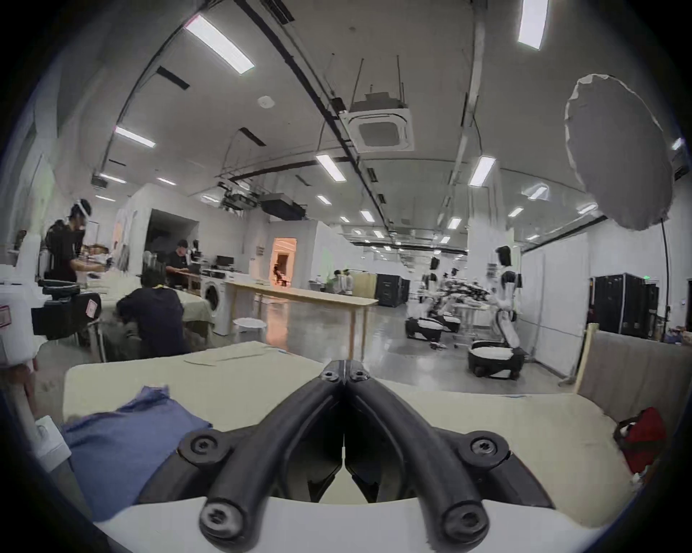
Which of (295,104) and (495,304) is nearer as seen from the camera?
(495,304)

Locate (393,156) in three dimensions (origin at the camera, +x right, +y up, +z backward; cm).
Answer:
(155.4, 395.6, -583.8)

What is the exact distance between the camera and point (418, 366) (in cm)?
229.4

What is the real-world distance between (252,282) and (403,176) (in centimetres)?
677.9

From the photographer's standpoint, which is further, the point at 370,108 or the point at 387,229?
the point at 387,229

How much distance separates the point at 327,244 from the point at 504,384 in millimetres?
7355

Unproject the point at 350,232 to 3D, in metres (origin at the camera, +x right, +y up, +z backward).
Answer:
(0.182, 1.938, -8.705)

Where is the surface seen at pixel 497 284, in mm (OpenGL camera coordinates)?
(1813, -90, -2020)

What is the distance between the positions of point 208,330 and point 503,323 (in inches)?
126.54

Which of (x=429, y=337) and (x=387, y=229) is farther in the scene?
(x=387, y=229)

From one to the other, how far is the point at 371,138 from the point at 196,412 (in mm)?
3701

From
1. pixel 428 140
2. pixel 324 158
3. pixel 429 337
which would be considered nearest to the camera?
pixel 429 337

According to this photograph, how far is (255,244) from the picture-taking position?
743.6 cm

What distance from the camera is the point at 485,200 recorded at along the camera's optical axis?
4888mm

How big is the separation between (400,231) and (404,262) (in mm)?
1431

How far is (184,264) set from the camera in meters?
3.087

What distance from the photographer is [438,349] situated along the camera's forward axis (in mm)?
2982

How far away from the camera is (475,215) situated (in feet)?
16.513

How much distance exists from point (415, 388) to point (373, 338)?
9.000 feet

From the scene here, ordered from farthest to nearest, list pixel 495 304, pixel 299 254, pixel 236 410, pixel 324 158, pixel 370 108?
pixel 299 254 > pixel 324 158 > pixel 370 108 > pixel 495 304 > pixel 236 410

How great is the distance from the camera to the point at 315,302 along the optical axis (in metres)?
1.901

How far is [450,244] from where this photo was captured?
7946 mm

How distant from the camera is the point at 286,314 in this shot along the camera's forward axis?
4.967 meters
